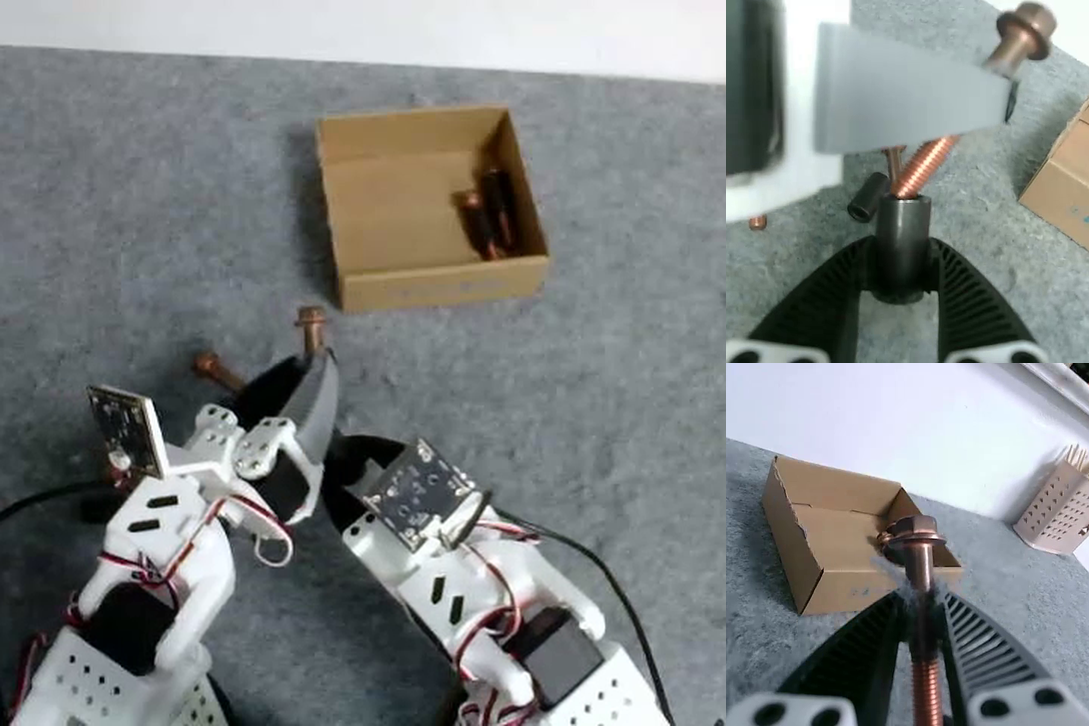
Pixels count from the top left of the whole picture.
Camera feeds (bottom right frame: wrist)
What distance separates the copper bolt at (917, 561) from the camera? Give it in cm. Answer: about 13.3 cm
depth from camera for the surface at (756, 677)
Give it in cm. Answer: about 21.5 cm
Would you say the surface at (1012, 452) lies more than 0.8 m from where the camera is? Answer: no
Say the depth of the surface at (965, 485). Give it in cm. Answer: about 57.9 cm
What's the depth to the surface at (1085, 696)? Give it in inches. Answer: about 14.0 in
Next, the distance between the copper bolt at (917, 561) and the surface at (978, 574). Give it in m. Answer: about 0.334 m
